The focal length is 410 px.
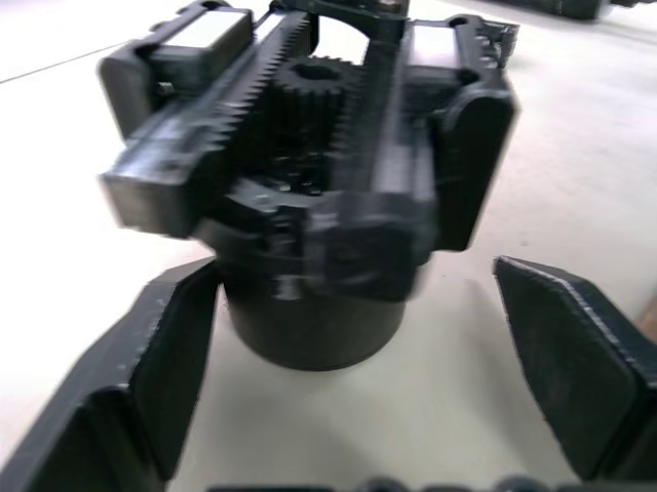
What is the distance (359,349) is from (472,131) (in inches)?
2.15

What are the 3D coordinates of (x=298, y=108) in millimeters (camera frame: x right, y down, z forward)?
(-5, -24, 74)

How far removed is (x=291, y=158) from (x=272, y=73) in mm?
16

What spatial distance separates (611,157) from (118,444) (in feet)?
0.629

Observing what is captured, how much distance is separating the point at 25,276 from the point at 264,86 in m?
0.092

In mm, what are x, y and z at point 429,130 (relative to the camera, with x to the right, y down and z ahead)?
(16, -17, 64)

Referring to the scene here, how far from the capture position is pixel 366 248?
0.052m

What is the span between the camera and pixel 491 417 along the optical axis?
87mm

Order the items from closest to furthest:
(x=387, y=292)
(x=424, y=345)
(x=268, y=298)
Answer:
1. (x=387, y=292)
2. (x=268, y=298)
3. (x=424, y=345)

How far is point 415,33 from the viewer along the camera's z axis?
7.6cm

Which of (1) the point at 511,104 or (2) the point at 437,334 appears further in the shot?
(2) the point at 437,334

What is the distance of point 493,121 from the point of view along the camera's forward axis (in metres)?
0.062

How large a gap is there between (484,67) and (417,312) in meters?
0.064

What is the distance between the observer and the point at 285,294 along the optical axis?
7.6 centimetres

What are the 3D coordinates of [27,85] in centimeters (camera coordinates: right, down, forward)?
(-15.3, -7.9, 20.7)

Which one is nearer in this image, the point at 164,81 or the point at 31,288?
the point at 164,81

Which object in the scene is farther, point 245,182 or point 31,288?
point 31,288

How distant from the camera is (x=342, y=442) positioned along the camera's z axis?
0.084 m

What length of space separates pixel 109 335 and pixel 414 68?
6.4 cm

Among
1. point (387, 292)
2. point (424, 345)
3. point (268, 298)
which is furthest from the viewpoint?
point (424, 345)

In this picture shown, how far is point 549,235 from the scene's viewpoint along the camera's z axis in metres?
0.130

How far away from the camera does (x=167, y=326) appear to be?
6.7 cm

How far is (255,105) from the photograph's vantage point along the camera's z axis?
0.069 meters
